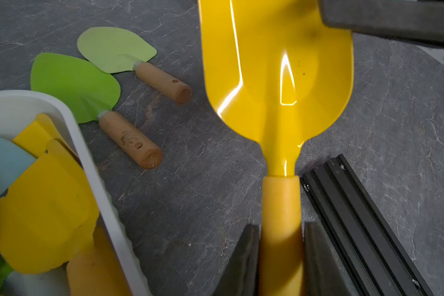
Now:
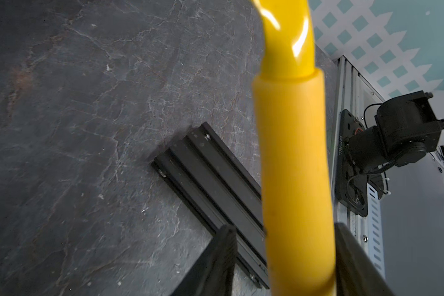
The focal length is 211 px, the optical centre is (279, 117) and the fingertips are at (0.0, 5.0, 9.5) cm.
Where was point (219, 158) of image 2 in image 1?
[350, 188]
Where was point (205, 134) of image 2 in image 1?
[340, 164]
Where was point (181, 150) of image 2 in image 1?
[321, 173]
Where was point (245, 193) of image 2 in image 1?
[373, 228]
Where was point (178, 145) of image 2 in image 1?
[320, 168]
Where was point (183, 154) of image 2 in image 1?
[323, 177]
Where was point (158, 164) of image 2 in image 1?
[304, 180]
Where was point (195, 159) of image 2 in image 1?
[331, 183]
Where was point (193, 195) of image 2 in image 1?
[327, 212]
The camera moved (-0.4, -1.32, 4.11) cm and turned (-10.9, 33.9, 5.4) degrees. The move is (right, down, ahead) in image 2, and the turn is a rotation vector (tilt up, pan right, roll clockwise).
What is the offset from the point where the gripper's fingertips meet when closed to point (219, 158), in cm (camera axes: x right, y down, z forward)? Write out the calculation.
Match in image 1: (350, 188)
Lens distortion: small, but non-square pixels can throw off triangulation
Estimated depth ≈ 21.3 cm
Right of the camera ≈ -6.1 cm
Down from the camera ≈ 3.9 cm
Offset = (right, down, depth) - fingertips = (-6.1, 3.9, 21.3) - (0.0, 5.0, 9.5) = (-6.1, -1.1, 11.8) cm
Between the fingers? no
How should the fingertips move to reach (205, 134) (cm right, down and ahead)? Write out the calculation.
Match in image 1: (340, 164)
Lens distortion: small, but non-square pixels can throw off triangulation
Estimated depth ≈ 22.1 cm
Right of the camera = (x - centre x) * depth / focal length = (205 - 279) * 22.1 / 211 = -7.8 cm
Down from the camera = (y - centre y) * depth / focal length = (134 - 117) * 22.1 / 211 = 1.8 cm
Offset = (right, down, depth) - fingertips = (-7.8, 1.8, 22.1) - (0.0, 5.0, 9.5) = (-7.8, -3.2, 12.6) cm
Between the fingers? no
